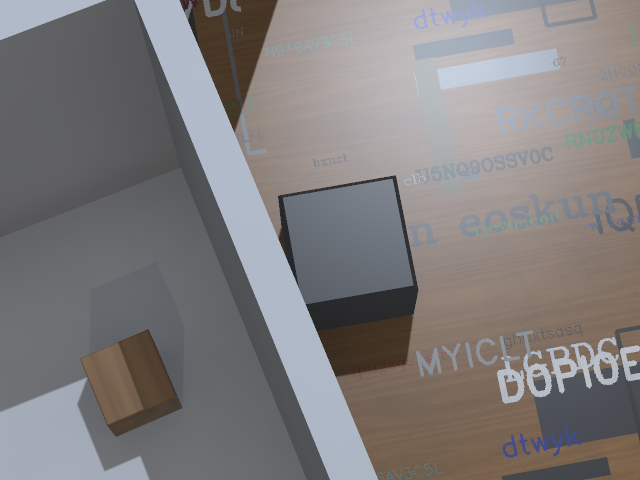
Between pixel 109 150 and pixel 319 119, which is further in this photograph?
pixel 319 119

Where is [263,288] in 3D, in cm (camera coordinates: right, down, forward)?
(-1.5, 1.3, 47.8)

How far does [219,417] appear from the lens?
63.8cm

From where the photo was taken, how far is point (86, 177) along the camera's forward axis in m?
0.631

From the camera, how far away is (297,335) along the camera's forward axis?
0.475 m

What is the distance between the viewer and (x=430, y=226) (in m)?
0.658

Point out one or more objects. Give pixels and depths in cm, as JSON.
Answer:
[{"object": "cube", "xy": [350, 252], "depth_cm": 61.3}]

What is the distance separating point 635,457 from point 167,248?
0.185m

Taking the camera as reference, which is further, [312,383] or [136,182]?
[136,182]

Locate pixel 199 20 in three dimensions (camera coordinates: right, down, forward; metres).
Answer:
(-0.046, -0.084, 0.680)

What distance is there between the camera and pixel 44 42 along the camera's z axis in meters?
0.510

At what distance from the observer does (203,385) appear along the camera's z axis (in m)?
0.641

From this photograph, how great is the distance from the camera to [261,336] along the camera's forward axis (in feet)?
1.765

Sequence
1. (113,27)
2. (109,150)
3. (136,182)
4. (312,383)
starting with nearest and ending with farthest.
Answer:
1. (312,383)
2. (113,27)
3. (109,150)
4. (136,182)

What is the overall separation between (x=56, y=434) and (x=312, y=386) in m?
0.192

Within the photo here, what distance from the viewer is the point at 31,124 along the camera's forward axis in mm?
564

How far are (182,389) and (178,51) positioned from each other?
0.180 metres

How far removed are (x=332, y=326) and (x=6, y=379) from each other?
4.68 inches
